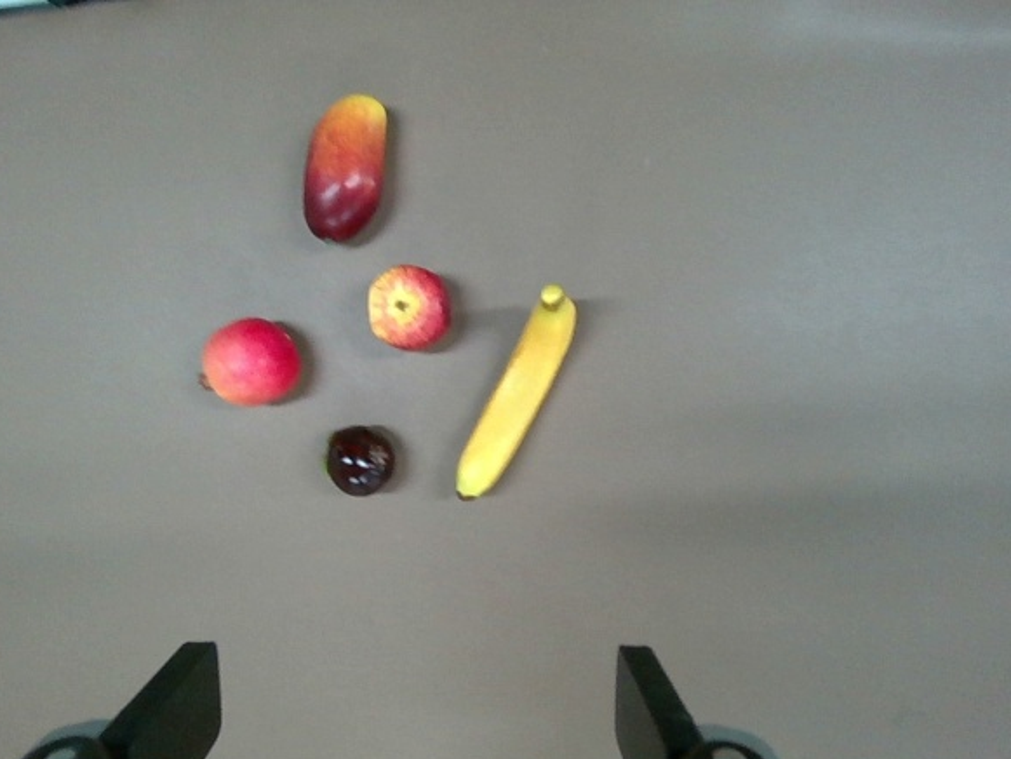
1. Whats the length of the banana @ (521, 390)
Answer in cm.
approximately 18.2 cm
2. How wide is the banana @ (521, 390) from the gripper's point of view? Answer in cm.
approximately 3.7 cm
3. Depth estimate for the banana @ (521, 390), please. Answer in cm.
approximately 55.2 cm
